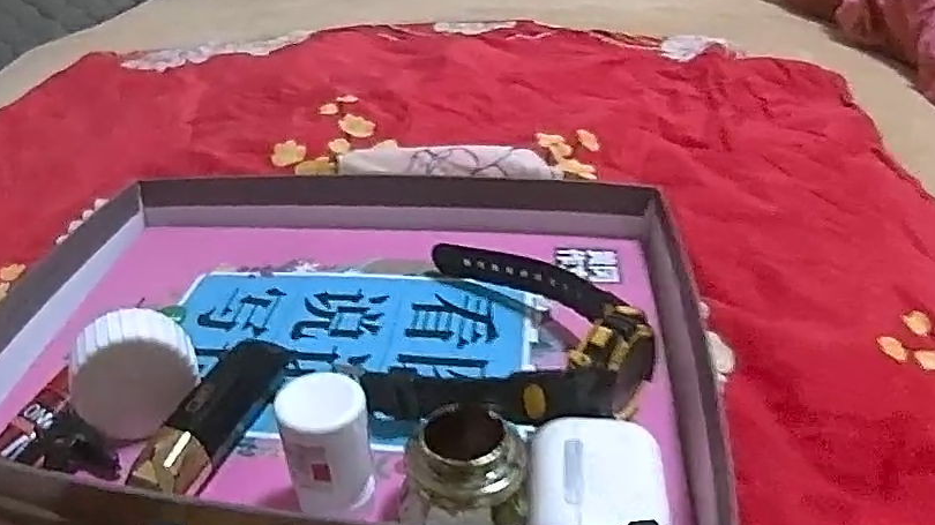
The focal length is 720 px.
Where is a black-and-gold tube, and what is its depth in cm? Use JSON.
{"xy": [215, 425], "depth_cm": 24.5}
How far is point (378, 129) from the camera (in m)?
0.490
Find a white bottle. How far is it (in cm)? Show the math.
Pixel: (324, 448)
Opposite edges: (283, 452), (370, 441)
Span in the image = √((370 − 283)² + (452 − 441)²) = 88 px
Real span ≈ 2.6 cm
Distance = focal length × real span ÷ span in the image = 720 × 2.6 ÷ 88 = 21.3 cm
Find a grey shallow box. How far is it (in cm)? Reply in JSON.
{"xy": [700, 361], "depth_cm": 24.7}
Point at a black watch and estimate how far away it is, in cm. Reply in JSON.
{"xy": [608, 339], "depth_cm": 23.2}
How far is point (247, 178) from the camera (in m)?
0.393
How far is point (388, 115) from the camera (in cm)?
49.8
